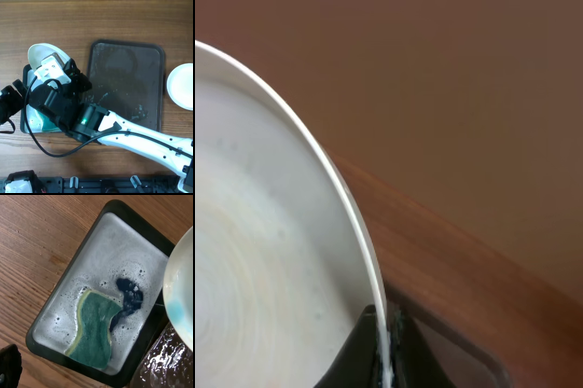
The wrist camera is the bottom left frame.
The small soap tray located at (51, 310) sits 21 cm from the gripper's fingertips.
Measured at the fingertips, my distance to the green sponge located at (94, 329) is 20 cm.
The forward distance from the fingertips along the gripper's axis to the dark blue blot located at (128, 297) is 22 cm.
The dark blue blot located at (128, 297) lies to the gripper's right.
